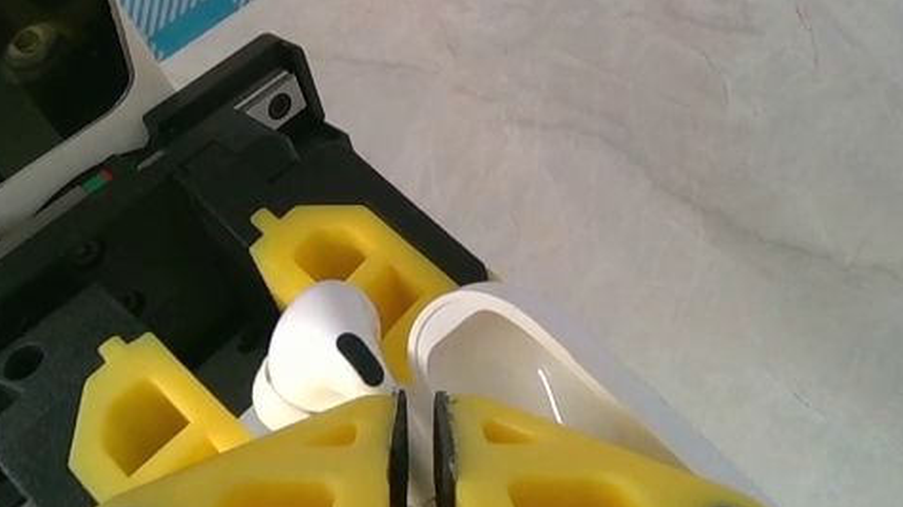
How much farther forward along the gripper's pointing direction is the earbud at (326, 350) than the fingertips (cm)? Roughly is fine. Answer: 1 cm
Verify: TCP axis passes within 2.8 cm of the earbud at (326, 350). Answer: Yes
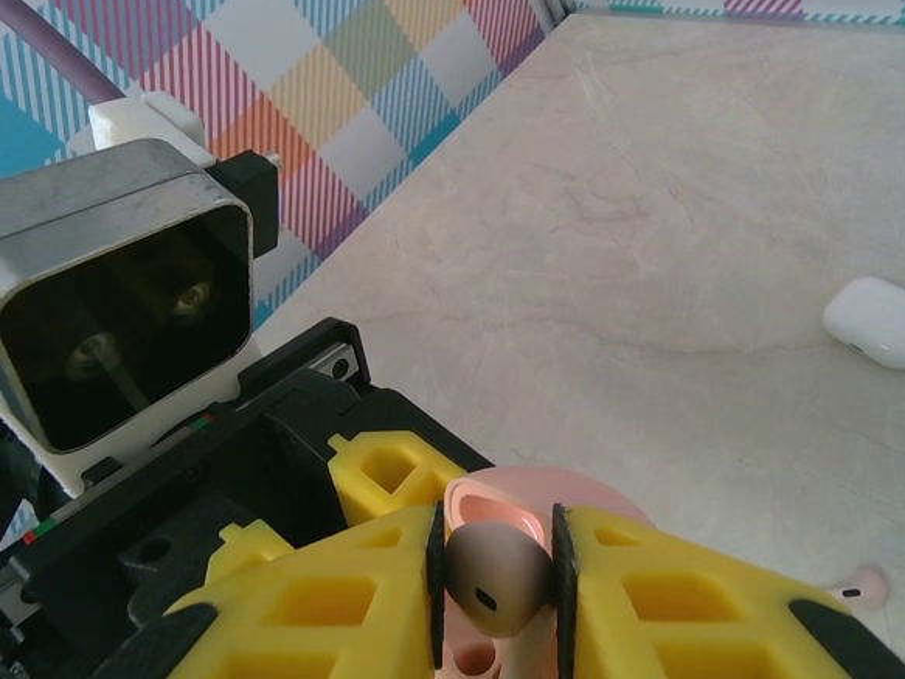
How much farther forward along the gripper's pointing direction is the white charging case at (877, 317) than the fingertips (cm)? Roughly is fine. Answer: 24 cm
